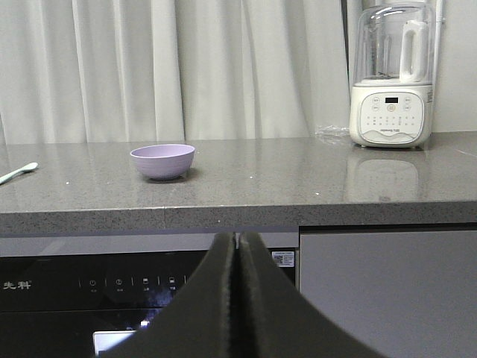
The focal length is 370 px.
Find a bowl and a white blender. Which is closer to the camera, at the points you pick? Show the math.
Bowl: pixel (162, 161), depth ~ 72.2 cm
White blender: pixel (391, 78), depth ~ 99.2 cm
Compare the depths: 72.2 < 99.2
Closer: bowl
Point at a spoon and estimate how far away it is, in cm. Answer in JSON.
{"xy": [19, 171], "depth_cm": 84.2}
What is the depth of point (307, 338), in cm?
6.5
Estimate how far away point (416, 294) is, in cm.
66.8
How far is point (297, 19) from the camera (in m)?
1.165
